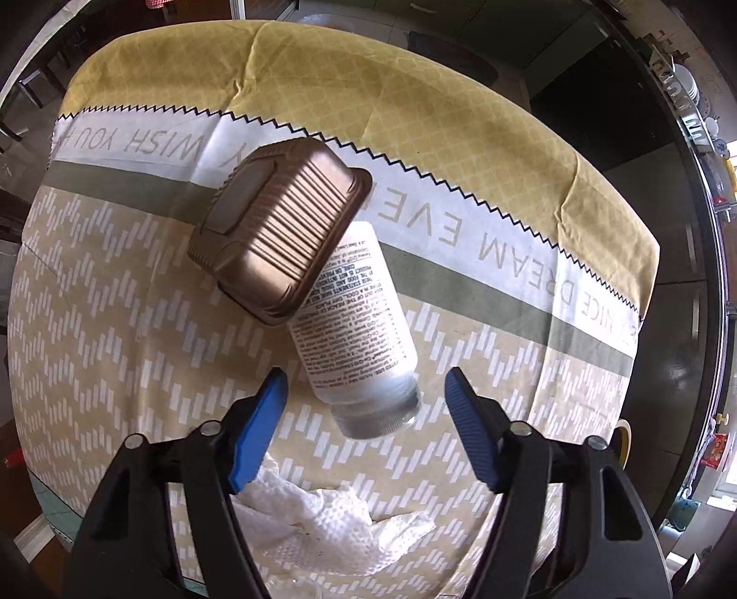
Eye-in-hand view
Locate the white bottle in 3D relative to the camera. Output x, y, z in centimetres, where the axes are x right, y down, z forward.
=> (-0.5, 1.1, 9.8)
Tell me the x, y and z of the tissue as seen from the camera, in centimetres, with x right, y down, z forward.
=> (-2.3, 11.9, 11.1)
